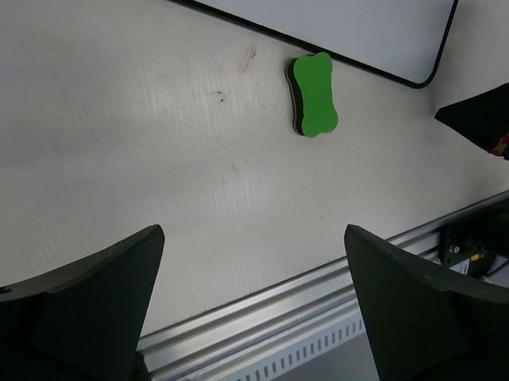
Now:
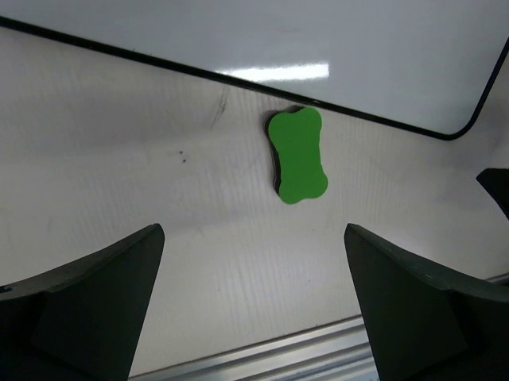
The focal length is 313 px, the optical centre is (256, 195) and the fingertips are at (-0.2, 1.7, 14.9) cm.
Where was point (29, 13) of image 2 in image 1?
out of view
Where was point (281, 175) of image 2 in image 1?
[303, 111]
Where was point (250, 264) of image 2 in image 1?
[273, 200]
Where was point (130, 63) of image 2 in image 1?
[178, 7]
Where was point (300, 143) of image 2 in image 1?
[317, 84]
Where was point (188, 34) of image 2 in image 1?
out of view
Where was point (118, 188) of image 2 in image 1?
[165, 125]
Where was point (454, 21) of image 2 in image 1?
out of view
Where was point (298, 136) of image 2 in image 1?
[315, 77]
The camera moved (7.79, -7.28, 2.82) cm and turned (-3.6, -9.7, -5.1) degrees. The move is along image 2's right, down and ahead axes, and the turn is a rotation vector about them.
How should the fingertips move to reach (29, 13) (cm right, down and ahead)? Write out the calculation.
Match in image 1: out of view, so can't triangulate
Estimated depth ≈ 18.3 cm
Right of the camera ≈ -13.4 cm
Down from the camera ≈ -10.8 cm
Offset = (right, down, depth) - fingertips = (-13.4, -10.8, 18.3) - (-0.2, 1.7, 14.9) = (-13.2, -12.5, 3.4) cm
Is that point where the fingertips would close? no
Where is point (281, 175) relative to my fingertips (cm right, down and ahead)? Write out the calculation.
Match in image 1: (303, 111)
Lens distortion: small
Corrected for the turn = (303, 111) rotated by (3.6, 9.7, 5.1) degrees = (369, 93)
Disparity in x = 369 - 281 = 88 px
Pixels from centre = 369 - 256 = 113 px
Depth = (focal length * move right - pixels from centre * move ahead) / disparity = (313 * 7.79 - 113 * 2.82) / 88 = (2438.27 - 318.66) / 88 = 2119.61 / 88 = 24.1 cm
Right of the camera = (x - centre x) * depth / focal length = (281 - 256) * 24.1 / 313 = 1.9 cm
Down from the camera = (y - centre y) * depth / focal length = (175 - 195) * 24.1 / 313 = -1.5 cm
Offset = (right, down, depth) - fingertips = (1.9, -1.5, 24.1) - (-0.2, 1.7, 14.9) = (2.1, -3.2, 9.2) cm
Is that point where the fingertips would close? no
